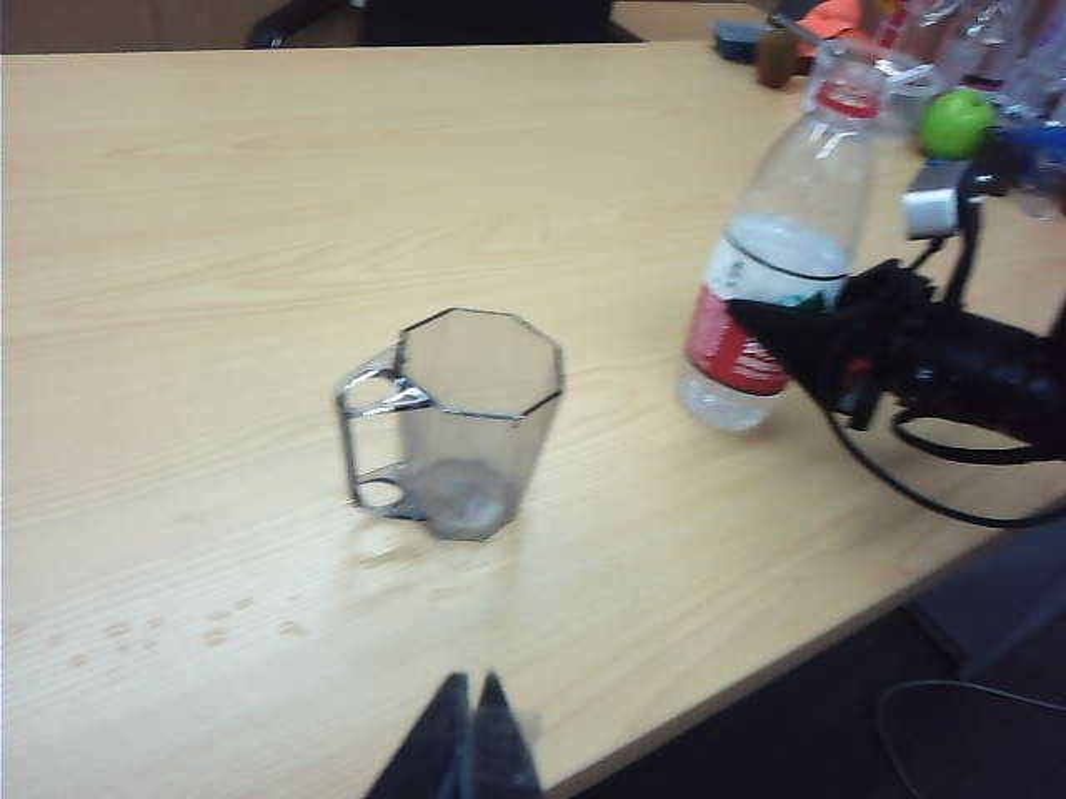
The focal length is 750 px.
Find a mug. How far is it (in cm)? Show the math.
Pixel: (475, 375)
Edge pixels: (403, 518), (479, 310)
Size in the image = sqrt((479 - 403)**2 + (518 - 310)**2) = 221 px
Real size ~ 11.7 cm
Depth = focal length * real size / size in the image = 750 * 11.7 / 221 = 39.7 cm
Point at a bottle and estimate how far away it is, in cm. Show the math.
Pixel: (787, 245)
Edge pixels: (701, 416), (878, 71)
Size in the image = sqrt((878 - 701)**2 + (416 - 71)**2) = 388 px
Real size ~ 22.1 cm
Depth = focal length * real size / size in the image = 750 * 22.1 / 388 = 42.7 cm
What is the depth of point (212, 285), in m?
0.522
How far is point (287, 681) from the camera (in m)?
0.333
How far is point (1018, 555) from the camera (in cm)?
120.0
